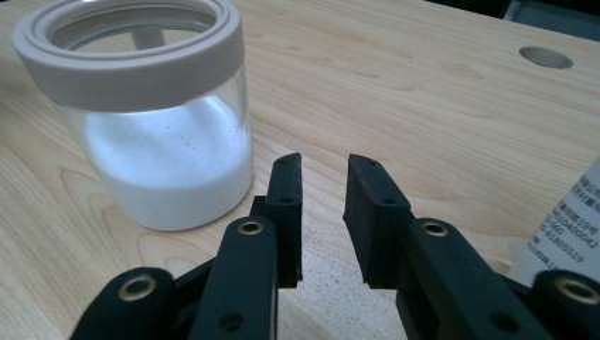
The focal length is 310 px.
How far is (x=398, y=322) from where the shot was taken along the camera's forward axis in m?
0.131

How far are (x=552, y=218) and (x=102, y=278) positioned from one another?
178 millimetres

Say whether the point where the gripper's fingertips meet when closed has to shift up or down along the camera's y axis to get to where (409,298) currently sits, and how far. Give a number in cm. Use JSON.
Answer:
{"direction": "down", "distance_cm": 2.3}

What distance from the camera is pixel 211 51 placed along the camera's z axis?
105 millimetres

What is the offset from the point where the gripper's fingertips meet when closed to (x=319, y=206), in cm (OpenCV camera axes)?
(0.2, 1.4, 6.0)

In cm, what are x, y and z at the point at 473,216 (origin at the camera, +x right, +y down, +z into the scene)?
(9.8, 2.6, 17.2)

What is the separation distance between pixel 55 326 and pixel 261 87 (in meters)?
0.197

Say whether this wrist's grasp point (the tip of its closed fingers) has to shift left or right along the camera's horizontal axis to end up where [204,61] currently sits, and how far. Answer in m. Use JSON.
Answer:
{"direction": "left", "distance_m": 0.041}

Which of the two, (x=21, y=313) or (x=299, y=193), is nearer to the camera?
(x=299, y=193)

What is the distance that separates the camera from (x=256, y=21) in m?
0.348

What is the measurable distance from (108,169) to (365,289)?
0.124m

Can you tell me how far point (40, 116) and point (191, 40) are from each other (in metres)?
0.188

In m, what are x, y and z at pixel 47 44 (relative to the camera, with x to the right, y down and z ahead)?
(-0.080, -0.040, 0.097)

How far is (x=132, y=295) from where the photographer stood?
5.5cm

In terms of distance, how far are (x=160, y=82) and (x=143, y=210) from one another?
0.234 feet

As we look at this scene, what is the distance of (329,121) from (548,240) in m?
0.154

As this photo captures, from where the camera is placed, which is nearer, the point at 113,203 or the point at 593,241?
the point at 593,241

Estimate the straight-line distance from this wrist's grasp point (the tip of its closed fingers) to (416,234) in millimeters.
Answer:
49

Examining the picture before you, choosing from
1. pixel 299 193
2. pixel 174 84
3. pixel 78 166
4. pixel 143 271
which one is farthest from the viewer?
pixel 78 166

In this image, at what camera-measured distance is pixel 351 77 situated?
271 mm

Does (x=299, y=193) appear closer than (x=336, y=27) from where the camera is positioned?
Yes

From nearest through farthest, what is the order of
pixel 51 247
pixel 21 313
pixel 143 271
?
pixel 143 271, pixel 21 313, pixel 51 247

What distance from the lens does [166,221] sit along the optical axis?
0.490 feet

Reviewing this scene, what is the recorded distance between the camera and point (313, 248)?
15.4 centimetres

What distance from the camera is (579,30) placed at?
3.875ft

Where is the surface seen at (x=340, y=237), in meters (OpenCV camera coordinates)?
(0.021, 0.035, 0.159)

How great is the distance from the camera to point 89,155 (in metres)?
0.129
